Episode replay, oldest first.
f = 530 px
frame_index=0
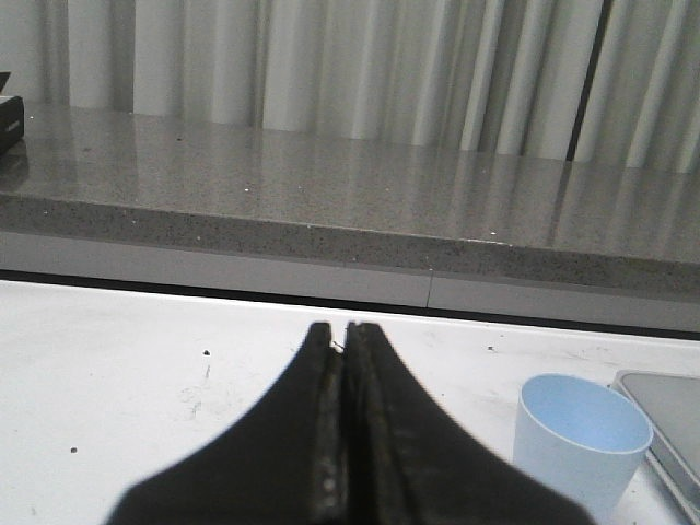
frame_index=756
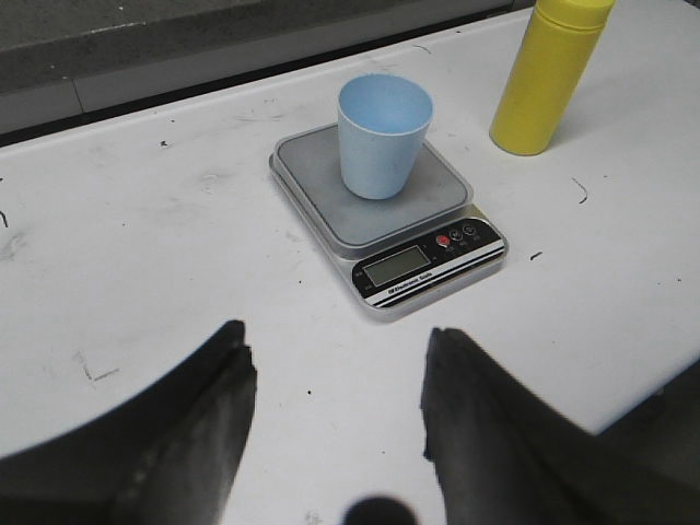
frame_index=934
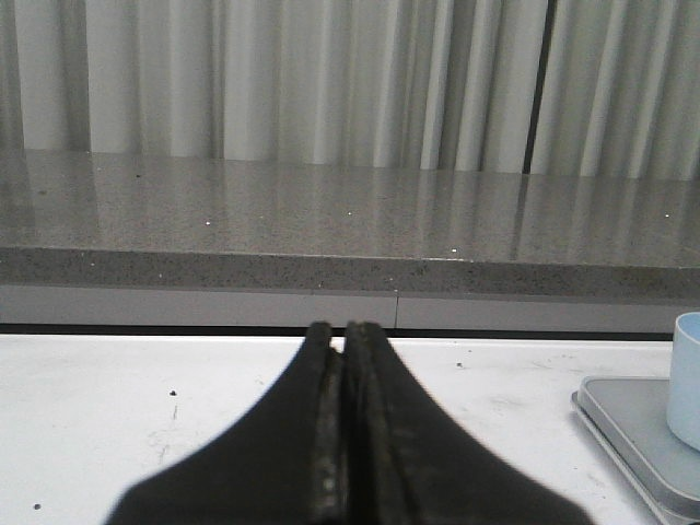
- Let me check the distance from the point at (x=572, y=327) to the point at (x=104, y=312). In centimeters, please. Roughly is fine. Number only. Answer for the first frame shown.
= 51
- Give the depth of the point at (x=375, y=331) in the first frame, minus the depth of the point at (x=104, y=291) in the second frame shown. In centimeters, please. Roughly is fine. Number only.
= -31
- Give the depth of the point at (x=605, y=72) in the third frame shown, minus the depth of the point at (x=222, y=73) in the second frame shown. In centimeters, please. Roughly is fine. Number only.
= 58
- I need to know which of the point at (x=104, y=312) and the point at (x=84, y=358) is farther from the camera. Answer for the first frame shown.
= point at (x=104, y=312)
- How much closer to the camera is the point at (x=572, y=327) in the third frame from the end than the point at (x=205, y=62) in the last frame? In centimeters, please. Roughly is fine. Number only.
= 52
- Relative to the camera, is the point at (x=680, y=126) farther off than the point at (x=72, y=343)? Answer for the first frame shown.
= Yes.
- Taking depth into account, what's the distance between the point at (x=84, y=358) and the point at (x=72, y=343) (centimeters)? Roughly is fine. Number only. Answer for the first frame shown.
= 3
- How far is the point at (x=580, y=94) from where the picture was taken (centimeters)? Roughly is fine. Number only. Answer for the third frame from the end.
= 117
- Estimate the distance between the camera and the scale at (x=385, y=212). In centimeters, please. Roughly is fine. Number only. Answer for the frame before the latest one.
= 45
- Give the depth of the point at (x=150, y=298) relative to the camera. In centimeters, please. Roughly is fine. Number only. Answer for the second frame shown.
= 43
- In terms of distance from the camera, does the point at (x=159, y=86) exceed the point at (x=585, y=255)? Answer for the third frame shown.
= Yes.
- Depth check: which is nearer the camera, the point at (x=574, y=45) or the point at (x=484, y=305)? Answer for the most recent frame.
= point at (x=484, y=305)
